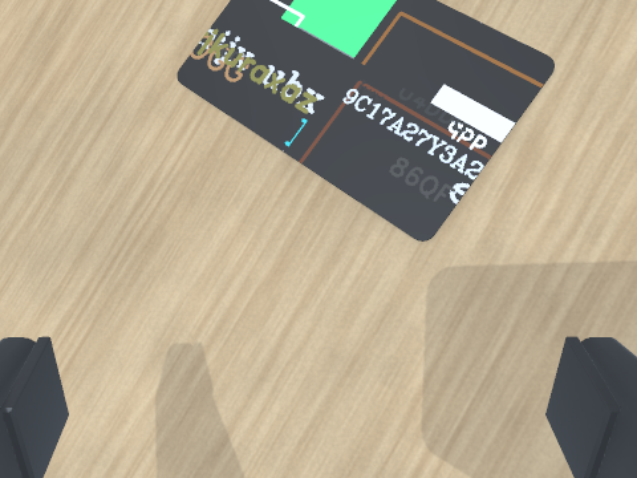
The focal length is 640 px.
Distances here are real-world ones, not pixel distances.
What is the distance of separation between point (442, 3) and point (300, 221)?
0.066 m

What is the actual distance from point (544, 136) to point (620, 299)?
1.59 inches

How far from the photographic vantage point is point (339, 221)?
0.159 metres

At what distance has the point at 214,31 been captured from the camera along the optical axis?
0.591 ft

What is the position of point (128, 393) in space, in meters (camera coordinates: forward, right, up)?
(0.162, -0.049, -0.039)

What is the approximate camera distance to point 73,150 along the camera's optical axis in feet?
0.602

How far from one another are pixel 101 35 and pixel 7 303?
0.083 m

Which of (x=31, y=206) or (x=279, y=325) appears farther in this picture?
(x=31, y=206)

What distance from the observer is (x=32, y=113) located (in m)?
0.190

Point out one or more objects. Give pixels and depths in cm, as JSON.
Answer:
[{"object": "card", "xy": [372, 94], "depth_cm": 16.4}]

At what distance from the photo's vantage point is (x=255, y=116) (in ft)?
0.560

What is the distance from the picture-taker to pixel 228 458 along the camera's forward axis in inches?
5.99

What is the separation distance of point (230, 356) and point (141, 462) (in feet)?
0.112

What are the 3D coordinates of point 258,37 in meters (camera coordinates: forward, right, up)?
(0.176, -0.017, 0.055)

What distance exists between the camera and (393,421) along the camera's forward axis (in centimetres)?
14.5

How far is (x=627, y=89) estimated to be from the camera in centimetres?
15.0

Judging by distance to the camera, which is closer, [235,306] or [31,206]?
[235,306]
